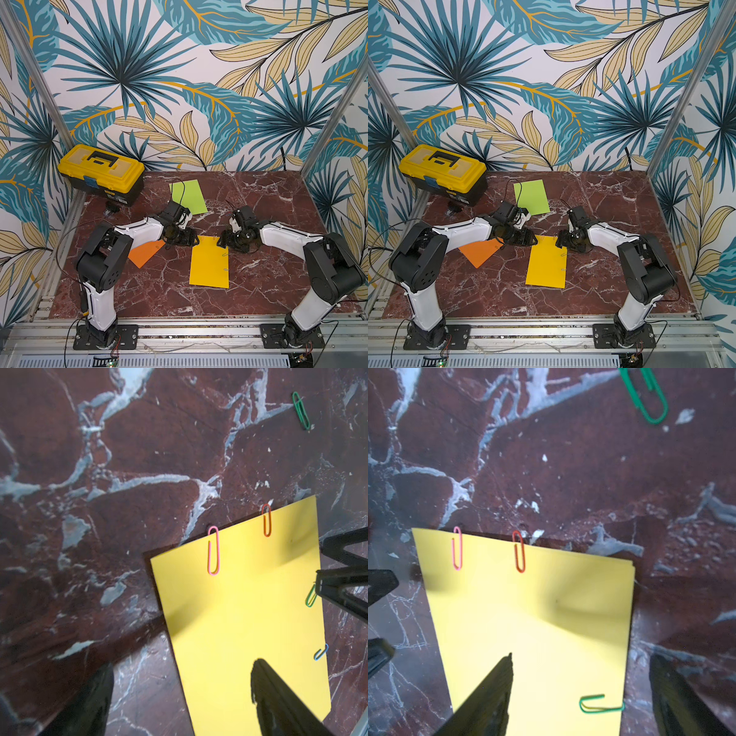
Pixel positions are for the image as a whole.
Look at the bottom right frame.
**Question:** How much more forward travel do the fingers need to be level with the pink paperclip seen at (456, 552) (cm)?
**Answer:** Approximately 5.5 centimeters

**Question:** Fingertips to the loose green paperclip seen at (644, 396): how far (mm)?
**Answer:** Approximately 106 millimeters

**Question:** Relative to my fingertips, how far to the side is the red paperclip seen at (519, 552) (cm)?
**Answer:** 3.4 centimeters to the left

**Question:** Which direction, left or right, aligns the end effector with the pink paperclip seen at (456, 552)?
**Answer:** Left

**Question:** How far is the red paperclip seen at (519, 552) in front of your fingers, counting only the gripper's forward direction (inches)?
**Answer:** Approximately 1.5 inches

